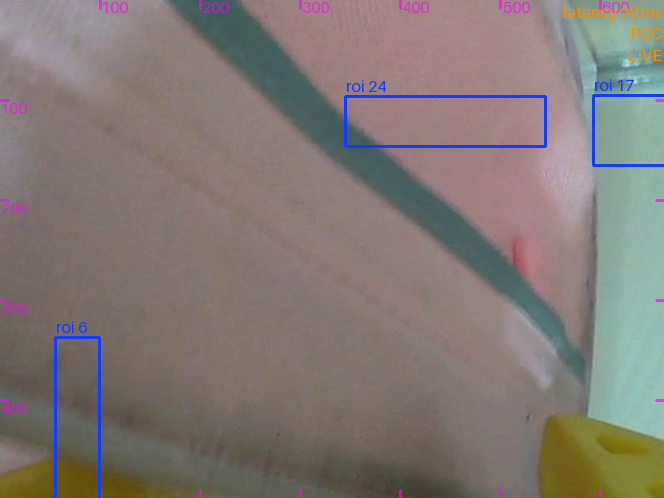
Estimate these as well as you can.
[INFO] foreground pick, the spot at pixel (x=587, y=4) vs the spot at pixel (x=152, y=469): The spot at pixel (x=152, y=469).
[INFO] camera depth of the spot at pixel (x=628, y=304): 62.8 centimeters.
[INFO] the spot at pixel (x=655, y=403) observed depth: 58.8 centimeters.
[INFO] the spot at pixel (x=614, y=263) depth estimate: 64.8 centimeters.
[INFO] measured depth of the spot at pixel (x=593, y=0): 60.7 centimeters.
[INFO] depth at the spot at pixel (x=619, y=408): 60.4 centimeters.
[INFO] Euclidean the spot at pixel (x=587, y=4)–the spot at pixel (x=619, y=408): 41.0 centimeters.
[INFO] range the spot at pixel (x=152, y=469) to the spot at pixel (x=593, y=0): 66.6 centimeters.
